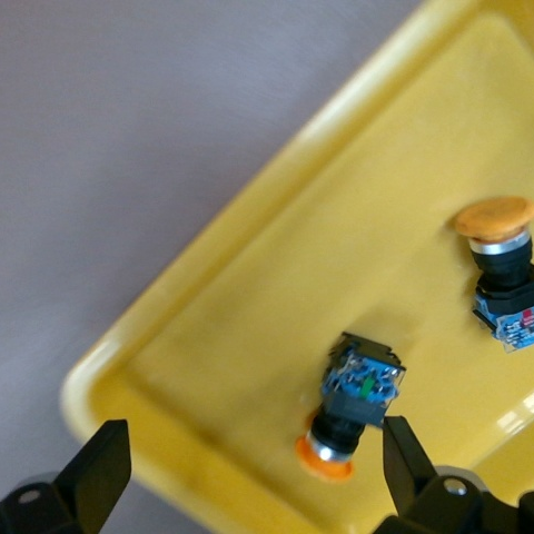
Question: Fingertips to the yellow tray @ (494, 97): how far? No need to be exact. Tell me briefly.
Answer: Close to 0.20 metres.

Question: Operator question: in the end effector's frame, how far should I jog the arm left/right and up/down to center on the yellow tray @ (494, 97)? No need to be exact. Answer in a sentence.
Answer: It's 0.12 metres right and 0.14 metres up in the gripper's frame.

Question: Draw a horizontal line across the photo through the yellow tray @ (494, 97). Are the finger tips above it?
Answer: No.

